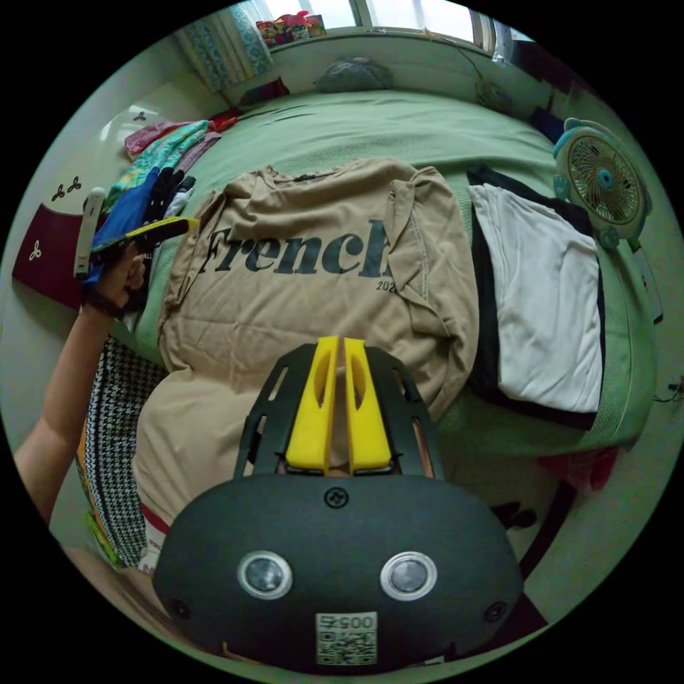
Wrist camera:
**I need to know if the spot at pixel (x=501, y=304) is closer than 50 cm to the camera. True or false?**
true

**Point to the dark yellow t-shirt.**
(x=299, y=313)

